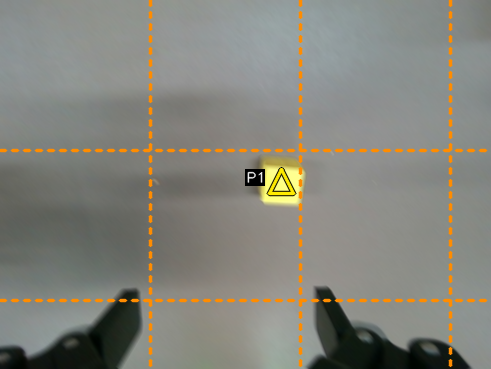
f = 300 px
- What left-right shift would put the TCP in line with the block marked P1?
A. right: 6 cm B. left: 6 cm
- A
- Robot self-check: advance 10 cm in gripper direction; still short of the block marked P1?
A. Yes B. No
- A
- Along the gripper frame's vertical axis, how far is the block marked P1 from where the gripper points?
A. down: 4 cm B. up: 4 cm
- B
